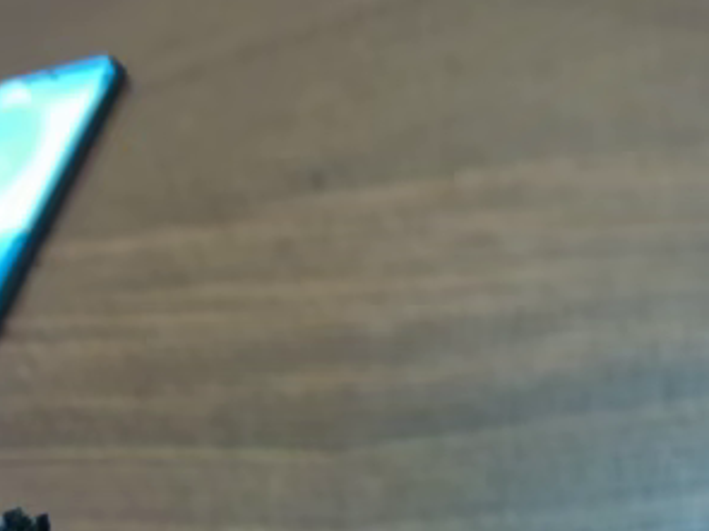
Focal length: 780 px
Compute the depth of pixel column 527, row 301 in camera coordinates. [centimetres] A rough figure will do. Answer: 21 centimetres.
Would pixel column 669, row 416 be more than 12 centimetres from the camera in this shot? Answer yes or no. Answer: Yes.
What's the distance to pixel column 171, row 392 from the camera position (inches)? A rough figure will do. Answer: 9 inches.
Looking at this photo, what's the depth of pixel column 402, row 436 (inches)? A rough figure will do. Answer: 8 inches.
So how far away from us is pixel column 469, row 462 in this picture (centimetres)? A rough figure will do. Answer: 19 centimetres.
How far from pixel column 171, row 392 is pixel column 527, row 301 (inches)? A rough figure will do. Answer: 4 inches.
